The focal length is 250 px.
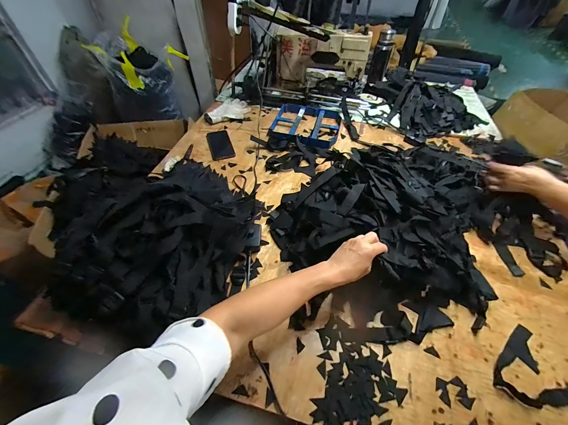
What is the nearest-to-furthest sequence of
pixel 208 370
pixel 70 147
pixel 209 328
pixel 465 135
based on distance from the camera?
1. pixel 208 370
2. pixel 209 328
3. pixel 465 135
4. pixel 70 147

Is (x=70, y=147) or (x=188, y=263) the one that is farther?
(x=70, y=147)

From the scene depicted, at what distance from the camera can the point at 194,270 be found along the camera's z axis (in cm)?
51.8

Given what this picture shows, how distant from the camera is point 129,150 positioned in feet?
3.365

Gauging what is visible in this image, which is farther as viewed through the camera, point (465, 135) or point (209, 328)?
point (465, 135)

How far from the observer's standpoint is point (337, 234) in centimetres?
55.3

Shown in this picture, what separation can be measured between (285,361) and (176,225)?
1.100 feet

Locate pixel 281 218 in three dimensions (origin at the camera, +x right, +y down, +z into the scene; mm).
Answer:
(-7, 15, 665)

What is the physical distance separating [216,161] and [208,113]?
0.294 meters

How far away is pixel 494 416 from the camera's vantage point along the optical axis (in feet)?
1.434

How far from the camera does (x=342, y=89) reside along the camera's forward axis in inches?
50.00

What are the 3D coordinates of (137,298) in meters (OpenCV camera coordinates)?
(-0.267, 0.157, 0.455)

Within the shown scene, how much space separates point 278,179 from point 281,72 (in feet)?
2.351

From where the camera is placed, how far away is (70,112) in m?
1.624

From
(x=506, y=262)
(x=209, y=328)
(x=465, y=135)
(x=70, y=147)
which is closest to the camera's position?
(x=209, y=328)

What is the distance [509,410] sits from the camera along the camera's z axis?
1.455ft

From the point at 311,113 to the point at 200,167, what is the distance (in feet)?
2.077

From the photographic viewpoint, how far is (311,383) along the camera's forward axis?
462 mm

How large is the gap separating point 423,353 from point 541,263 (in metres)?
0.415

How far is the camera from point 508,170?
621mm

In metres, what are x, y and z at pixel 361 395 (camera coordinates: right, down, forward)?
(0.139, 0.329, 0.449)

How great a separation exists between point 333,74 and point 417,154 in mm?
833

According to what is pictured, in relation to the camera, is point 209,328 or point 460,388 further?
point 460,388
